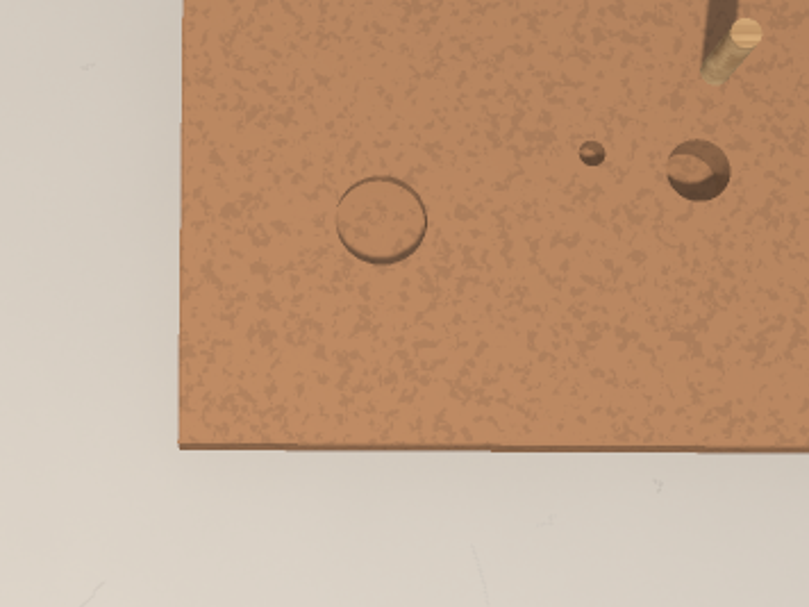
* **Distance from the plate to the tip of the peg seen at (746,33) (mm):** 16
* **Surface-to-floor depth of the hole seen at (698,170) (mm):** 8
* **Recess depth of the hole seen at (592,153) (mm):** 5
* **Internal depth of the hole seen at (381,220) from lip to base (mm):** 3
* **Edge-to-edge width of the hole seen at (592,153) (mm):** 4
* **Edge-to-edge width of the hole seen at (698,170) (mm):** 10
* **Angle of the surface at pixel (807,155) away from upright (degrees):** 90
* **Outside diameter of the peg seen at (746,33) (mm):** 5
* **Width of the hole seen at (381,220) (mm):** 15
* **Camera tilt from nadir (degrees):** 14
